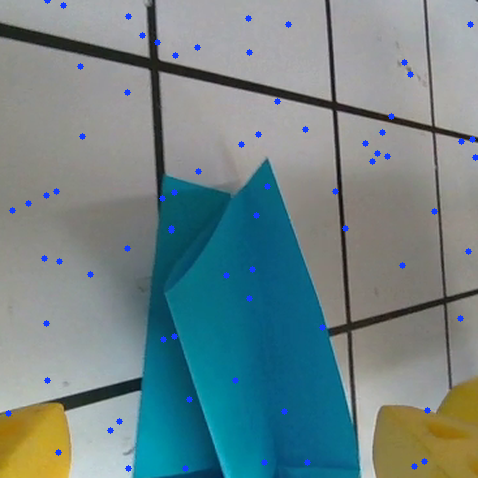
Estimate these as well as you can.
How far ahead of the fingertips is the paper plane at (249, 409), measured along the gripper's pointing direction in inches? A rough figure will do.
around 2 inches

